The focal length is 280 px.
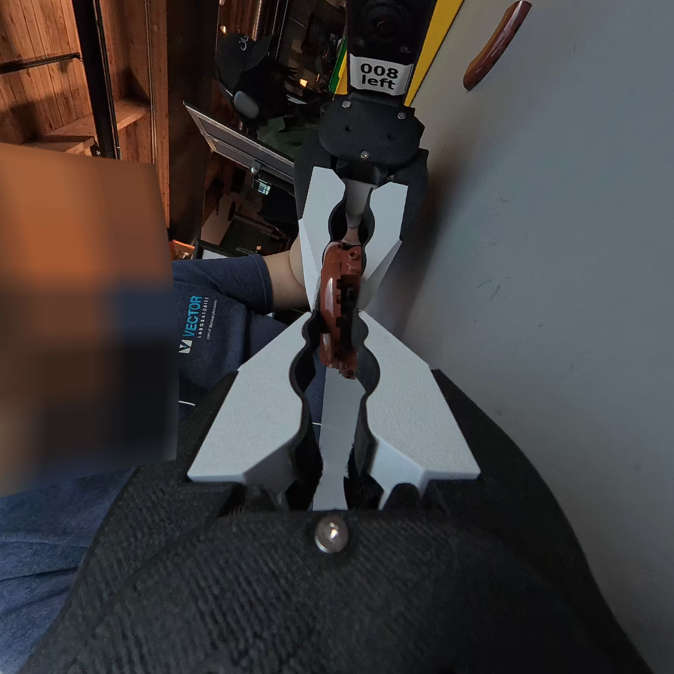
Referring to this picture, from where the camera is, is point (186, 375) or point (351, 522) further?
point (186, 375)

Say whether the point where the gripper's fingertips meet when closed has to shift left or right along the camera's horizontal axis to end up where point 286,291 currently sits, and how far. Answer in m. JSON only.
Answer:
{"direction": "left", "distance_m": 0.086}

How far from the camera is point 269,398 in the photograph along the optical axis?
0.273ft

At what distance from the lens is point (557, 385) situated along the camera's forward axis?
0.107 metres

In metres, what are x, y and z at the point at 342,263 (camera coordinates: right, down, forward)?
(0.003, -0.038, 0.145)

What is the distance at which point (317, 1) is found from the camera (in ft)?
14.118

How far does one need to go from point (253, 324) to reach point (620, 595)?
0.431m

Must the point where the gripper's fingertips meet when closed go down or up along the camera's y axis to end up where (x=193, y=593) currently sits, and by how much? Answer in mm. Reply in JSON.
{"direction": "down", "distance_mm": 53}

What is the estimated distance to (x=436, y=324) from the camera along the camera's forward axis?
0.621 feet

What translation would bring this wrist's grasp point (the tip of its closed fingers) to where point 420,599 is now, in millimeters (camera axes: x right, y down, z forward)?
(14, 53, -110)

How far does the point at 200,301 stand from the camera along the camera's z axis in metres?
0.412

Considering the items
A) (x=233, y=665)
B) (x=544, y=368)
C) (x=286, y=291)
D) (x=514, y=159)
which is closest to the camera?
(x=233, y=665)

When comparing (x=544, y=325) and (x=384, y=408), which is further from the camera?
(x=544, y=325)

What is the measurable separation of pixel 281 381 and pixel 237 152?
2.856 ft

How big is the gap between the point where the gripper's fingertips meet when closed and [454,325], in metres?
0.076

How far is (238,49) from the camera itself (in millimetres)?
1049

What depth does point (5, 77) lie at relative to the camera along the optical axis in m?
2.519

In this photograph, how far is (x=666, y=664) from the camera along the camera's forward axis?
0.066 metres

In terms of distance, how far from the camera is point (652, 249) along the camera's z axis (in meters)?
0.092

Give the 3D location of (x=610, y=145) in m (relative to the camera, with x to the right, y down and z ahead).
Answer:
(0.111, -0.078, 0.115)

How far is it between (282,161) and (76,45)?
4.494m

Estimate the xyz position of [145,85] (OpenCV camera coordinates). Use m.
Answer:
(-2.763, -3.634, 4.080)

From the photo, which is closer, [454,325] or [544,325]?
[544,325]

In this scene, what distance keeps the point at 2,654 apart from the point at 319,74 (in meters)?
4.649

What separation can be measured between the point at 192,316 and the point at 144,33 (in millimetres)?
5617

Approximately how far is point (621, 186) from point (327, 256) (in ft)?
0.399

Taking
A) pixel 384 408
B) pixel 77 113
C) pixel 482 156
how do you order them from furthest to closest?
1. pixel 77 113
2. pixel 482 156
3. pixel 384 408
